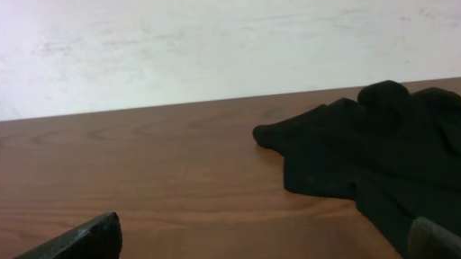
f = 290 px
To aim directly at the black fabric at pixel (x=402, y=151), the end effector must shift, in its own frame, down.
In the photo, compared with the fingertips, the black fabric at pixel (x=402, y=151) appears higher.
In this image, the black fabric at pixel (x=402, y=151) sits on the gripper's right.
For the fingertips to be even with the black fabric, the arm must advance 25.4 cm.
